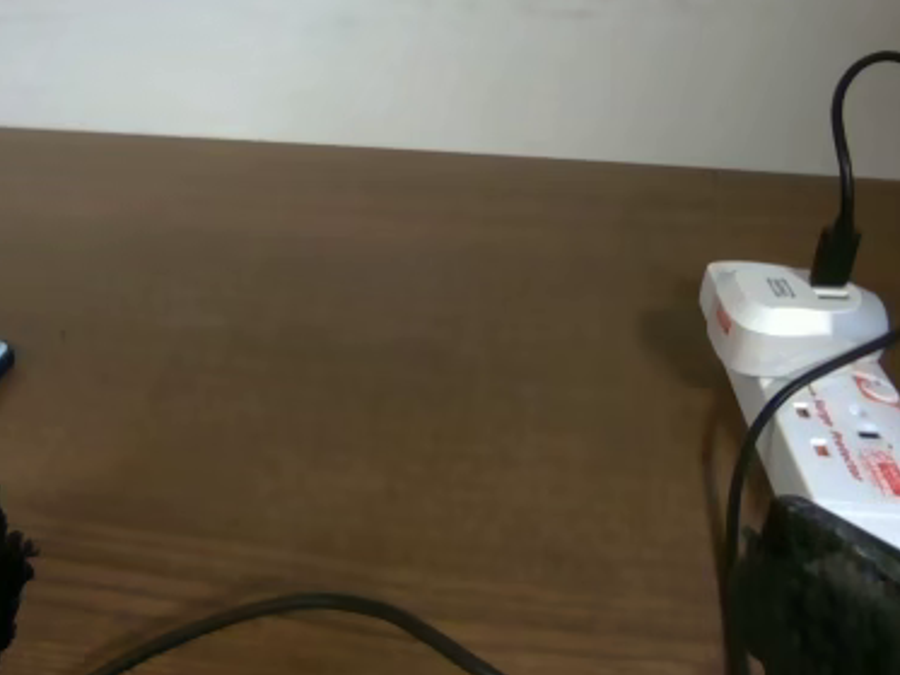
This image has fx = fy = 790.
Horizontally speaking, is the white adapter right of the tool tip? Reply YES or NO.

YES.

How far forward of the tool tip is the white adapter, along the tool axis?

Close to 0.176m.

